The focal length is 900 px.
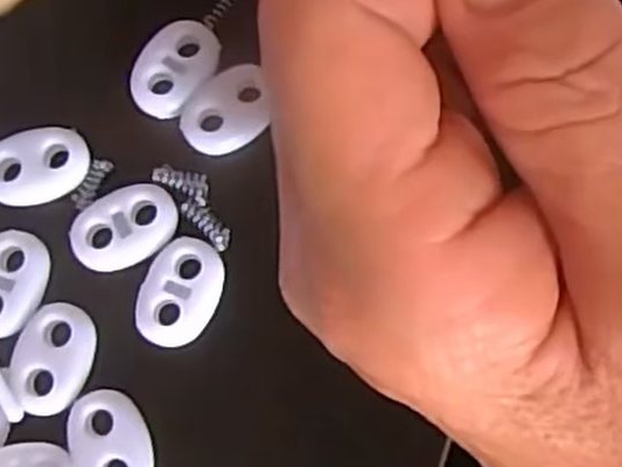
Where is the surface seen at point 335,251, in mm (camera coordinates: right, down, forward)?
(3, 2, 119)

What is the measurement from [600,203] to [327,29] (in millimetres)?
41

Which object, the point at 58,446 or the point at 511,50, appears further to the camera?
the point at 58,446

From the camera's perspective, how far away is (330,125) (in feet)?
0.38

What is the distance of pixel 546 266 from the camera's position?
11.7cm

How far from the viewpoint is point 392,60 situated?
0.12 metres

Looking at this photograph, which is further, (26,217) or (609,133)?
(26,217)

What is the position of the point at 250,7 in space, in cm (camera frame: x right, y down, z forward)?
(-1.4, -5.0, 20.1)

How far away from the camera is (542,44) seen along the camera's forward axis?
0.11 metres

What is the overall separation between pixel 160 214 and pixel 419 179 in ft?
0.28

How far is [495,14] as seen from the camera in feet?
0.39

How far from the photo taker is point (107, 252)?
187 millimetres

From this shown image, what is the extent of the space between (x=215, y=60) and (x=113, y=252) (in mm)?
47

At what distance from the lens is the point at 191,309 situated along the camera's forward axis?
0.601 feet

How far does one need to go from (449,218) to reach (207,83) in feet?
0.31

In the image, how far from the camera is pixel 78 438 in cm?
17.8

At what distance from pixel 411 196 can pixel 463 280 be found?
13 mm

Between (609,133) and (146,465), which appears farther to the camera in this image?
(146,465)

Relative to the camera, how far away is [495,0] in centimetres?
11.9

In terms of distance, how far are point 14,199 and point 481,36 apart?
113 mm

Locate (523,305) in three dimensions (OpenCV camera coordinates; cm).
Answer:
(2.7, 0.9, 11.6)
